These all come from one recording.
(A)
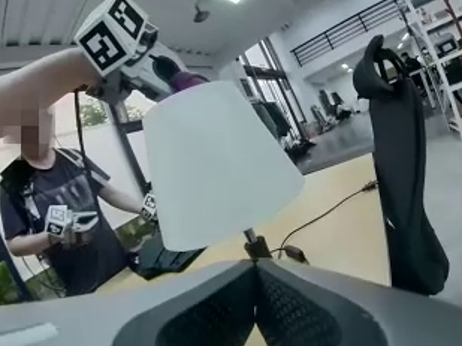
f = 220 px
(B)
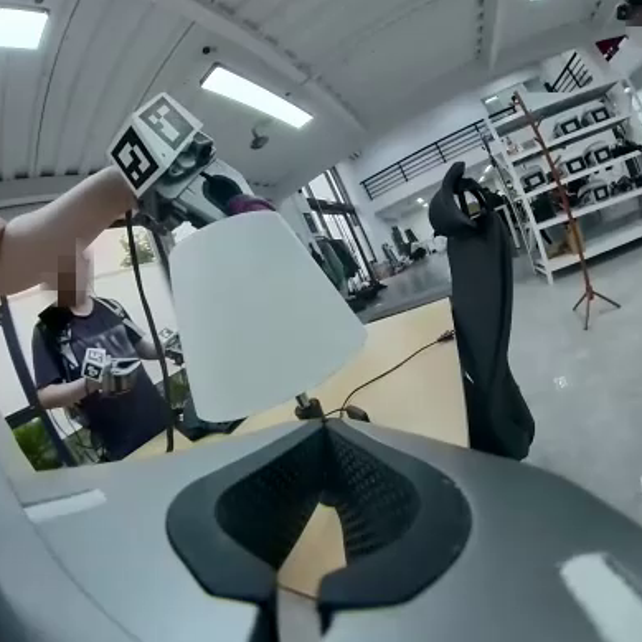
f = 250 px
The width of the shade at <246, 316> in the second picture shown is 150 mm.
